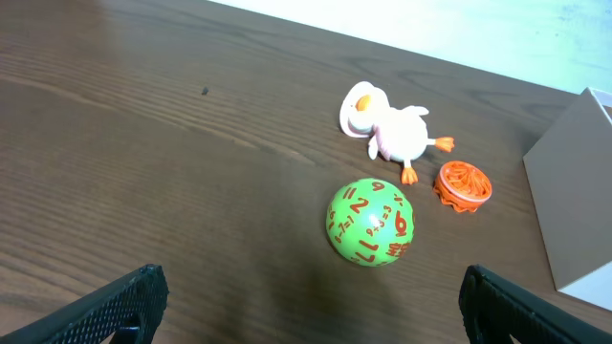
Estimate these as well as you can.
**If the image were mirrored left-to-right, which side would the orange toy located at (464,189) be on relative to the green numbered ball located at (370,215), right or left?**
left

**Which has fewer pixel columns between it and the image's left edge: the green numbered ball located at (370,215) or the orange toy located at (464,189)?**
the green numbered ball

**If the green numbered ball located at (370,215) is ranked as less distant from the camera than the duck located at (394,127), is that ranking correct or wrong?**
correct

